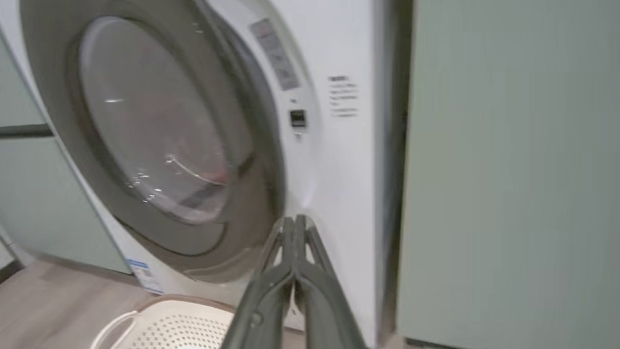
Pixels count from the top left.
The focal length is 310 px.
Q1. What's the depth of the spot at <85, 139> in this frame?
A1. I'd estimate 49.4 cm.

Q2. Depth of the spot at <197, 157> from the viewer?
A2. About 49.5 cm from the camera.

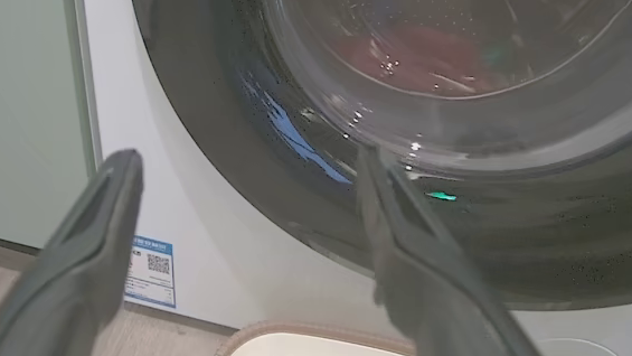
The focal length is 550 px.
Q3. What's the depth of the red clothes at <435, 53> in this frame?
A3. I'd estimate 44.1 cm.

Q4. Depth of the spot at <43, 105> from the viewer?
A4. About 52.3 cm from the camera.

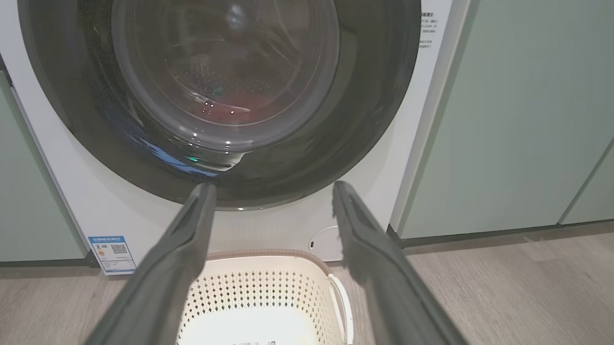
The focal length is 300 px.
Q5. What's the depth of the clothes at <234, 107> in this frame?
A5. I'd estimate 46.4 cm.

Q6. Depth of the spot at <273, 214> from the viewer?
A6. About 57.6 cm from the camera.

